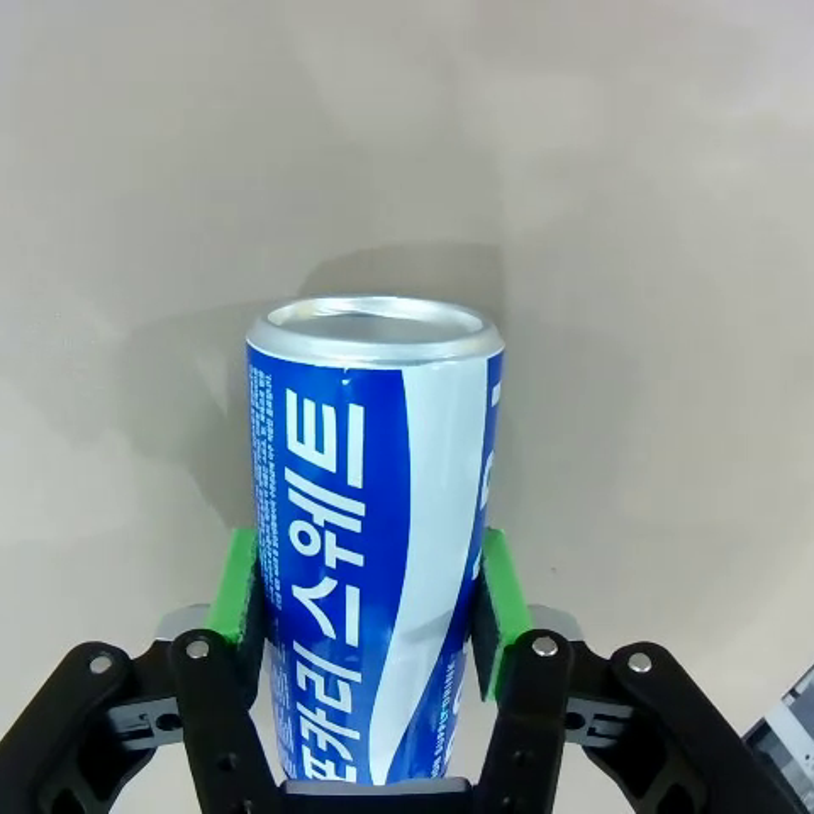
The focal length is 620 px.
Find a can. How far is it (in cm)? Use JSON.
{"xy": [368, 511], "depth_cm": 10.5}
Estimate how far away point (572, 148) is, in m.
0.138
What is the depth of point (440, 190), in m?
0.139
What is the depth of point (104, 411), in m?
0.148
